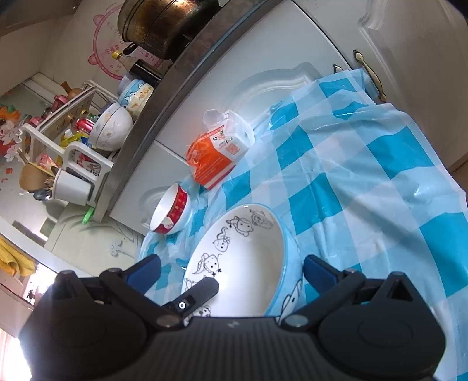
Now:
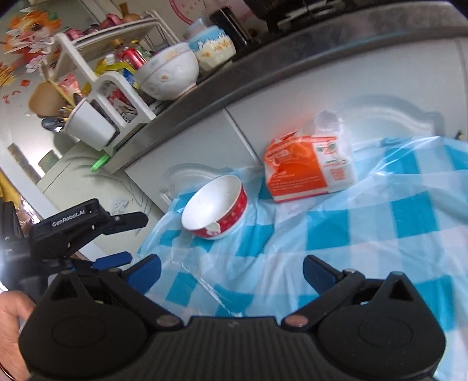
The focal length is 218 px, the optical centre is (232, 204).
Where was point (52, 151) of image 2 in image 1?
[48, 218]
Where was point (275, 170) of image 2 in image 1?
[196, 167]
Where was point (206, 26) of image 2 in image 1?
[130, 80]
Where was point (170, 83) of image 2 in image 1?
[114, 137]
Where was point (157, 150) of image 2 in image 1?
[126, 189]
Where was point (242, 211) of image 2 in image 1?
[184, 203]
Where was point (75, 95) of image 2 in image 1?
[52, 168]
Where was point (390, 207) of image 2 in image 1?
[276, 152]
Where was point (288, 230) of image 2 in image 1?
[213, 202]
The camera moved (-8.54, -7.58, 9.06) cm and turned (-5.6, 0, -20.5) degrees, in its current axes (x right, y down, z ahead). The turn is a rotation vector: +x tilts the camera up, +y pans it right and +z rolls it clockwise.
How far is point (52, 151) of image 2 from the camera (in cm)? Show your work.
In image 1: (48, 218)
Lens distortion: too large to triangulate
Estimated depth: about 44.0 cm
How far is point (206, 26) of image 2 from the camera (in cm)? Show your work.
In image 1: (130, 80)
Lens distortion: too large to triangulate
Estimated depth: about 39.5 cm
